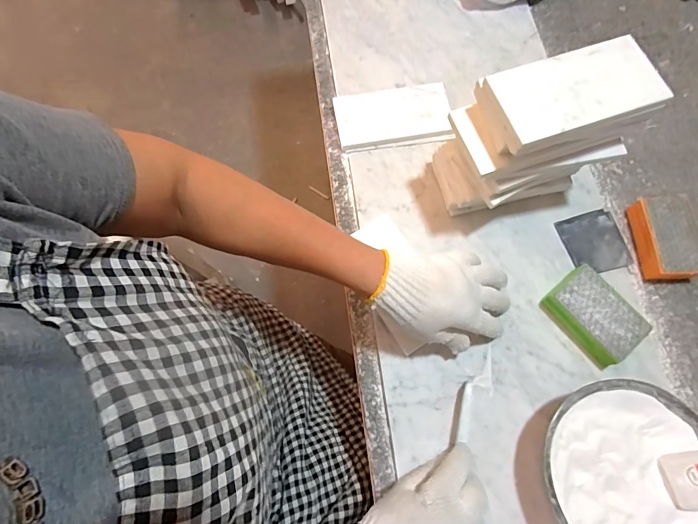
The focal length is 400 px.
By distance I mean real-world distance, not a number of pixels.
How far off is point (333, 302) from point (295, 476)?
2.830 feet

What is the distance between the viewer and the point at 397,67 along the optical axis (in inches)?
22.08

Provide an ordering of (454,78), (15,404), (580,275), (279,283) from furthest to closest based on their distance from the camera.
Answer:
(279,283), (454,78), (580,275), (15,404)

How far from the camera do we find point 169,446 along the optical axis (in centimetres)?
18.4

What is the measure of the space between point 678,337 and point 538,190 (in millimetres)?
231

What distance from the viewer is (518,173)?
0.40m

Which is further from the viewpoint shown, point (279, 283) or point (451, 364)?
point (279, 283)

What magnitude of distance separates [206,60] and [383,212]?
140.9cm

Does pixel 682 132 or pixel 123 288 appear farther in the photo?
pixel 682 132

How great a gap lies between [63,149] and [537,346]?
46.1cm

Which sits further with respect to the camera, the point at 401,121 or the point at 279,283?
the point at 279,283

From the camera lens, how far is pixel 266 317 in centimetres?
59.6

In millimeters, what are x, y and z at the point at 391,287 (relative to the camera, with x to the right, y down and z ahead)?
(38, 23, 358)

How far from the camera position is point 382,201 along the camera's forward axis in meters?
0.50

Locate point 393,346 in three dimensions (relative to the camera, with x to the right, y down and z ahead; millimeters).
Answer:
(50, 95, 449)

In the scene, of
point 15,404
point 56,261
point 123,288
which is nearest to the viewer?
point 15,404

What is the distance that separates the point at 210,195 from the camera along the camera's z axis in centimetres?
33.4

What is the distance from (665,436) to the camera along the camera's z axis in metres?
0.39

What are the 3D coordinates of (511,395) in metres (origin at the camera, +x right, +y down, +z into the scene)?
(0.174, 0.143, 0.430)

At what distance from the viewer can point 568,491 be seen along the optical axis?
368 millimetres

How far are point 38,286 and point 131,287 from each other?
0.05 m

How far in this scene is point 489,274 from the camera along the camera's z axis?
0.42 metres

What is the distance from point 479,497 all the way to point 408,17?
2.005 feet
